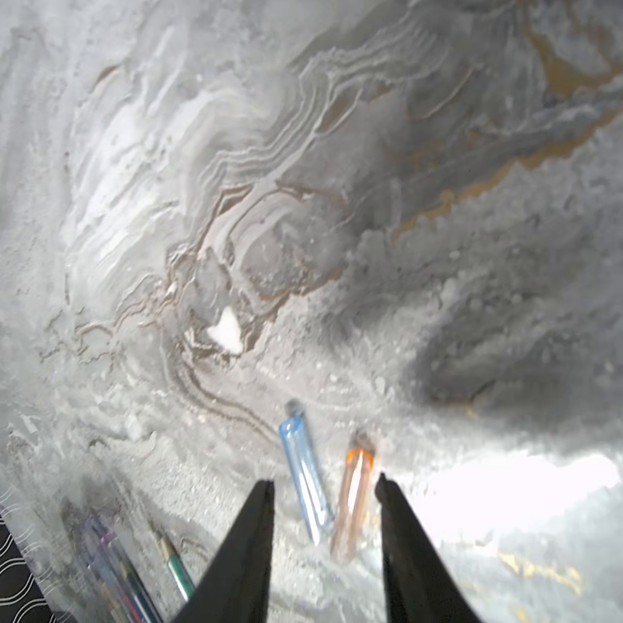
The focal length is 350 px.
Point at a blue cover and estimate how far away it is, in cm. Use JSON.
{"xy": [304, 474], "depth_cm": 14.0}
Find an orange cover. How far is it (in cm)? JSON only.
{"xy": [353, 496], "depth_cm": 13.5}
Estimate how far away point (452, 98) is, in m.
0.082
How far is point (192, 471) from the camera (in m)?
0.198
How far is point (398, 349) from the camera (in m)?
0.107
